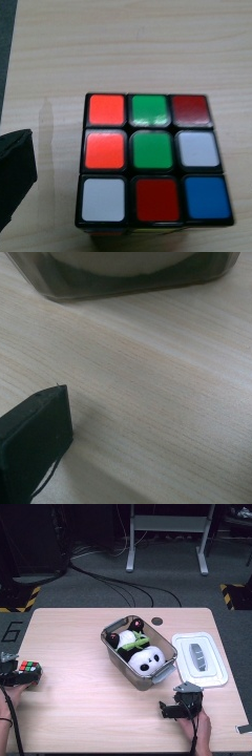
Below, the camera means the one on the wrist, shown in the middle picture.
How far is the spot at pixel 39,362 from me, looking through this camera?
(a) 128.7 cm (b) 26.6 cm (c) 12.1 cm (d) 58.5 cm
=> (c) 12.1 cm
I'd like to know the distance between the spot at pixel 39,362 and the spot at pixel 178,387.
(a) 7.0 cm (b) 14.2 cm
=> (a) 7.0 cm
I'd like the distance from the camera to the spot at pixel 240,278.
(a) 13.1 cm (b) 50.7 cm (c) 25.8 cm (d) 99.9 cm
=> (a) 13.1 cm
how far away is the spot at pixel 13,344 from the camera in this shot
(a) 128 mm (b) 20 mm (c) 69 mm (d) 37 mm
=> (a) 128 mm
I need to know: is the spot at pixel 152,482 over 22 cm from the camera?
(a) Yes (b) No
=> (b) No
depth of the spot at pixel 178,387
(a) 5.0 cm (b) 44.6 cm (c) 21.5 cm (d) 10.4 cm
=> (d) 10.4 cm
